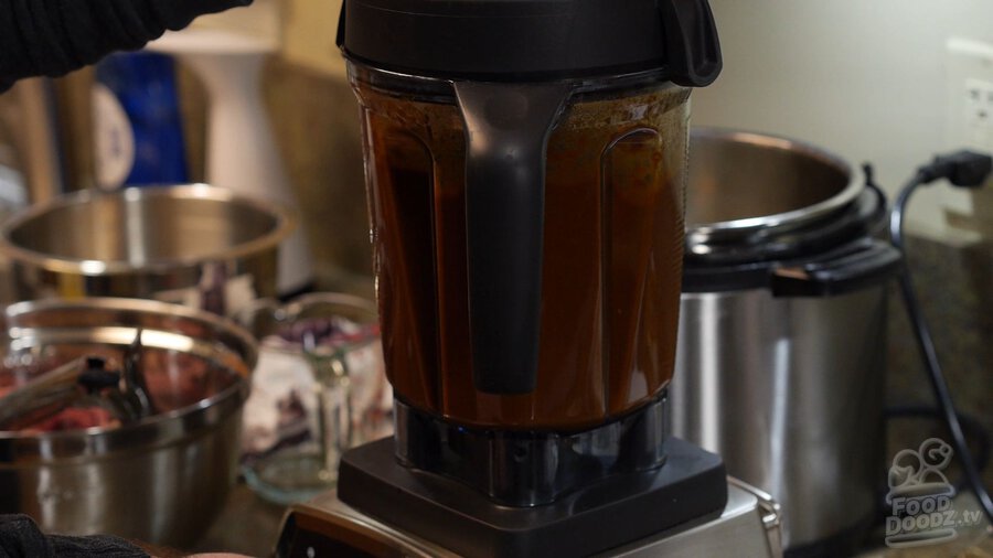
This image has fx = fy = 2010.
Q: Judging by the image, how wide do you think the blender jar is? Roughly is fine. Answer in a sentence.
A: The blender jar is approximately 18 cm in width.
Q: If I drew a straight line from the blender jar near (577, 250) to the blue container near (138, 121), how long would it be? Roughly is fine. Answer in a sentence.
A: The blender jar near (577, 250) and the blue container near (138, 121) sit about 97 cm from each other.
Q: How much jaw opening does the blue container require? Roughly is fine. Answer in a sentence.
A: The estimated width of the blue container is 8 cm.
Q: Which is the far one, the blue container or the blender jar? Answer in a sentence.
A: Of the blue container and the blender jar, the camera is farther from the blue container.
